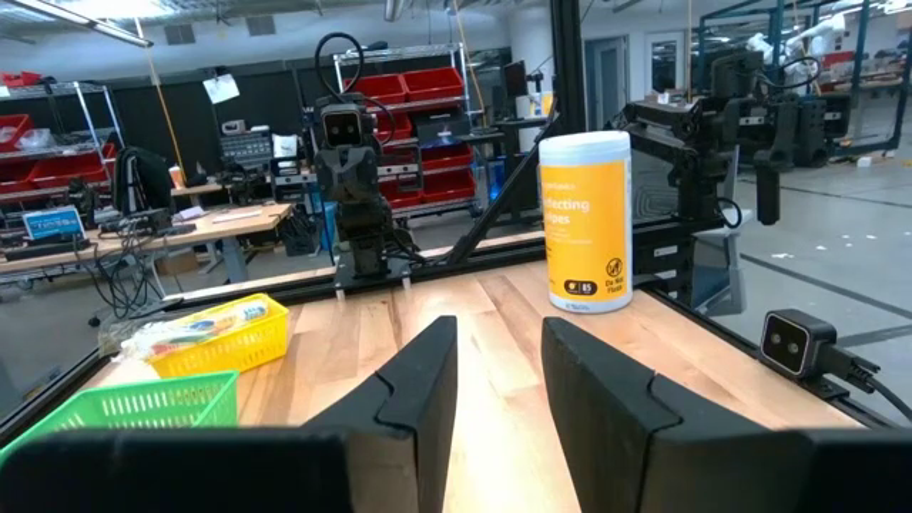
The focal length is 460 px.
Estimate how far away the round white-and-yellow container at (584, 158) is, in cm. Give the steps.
True size ≈ 9.9 cm
Edge pixels: (544, 223), (630, 221)
Size in the image = √((630 − 544)² + (223 − 221)²) = 86 px
Depth = focal length × true size ÷ size in the image = 460 × 9.9 ÷ 86 = 53.0 cm
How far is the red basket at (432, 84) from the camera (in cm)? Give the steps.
True size ≈ 51.3 cm
Edge pixels: (404, 88), (462, 80)
Size in the image = √((462 − 404)² + (88 − 80)²) = 59 px
Depth = focal length × true size ÷ size in the image = 460 × 51.3 ÷ 59 = 400.0 cm
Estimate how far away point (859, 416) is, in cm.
34.2
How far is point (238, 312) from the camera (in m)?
0.573
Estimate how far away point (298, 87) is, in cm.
430.7
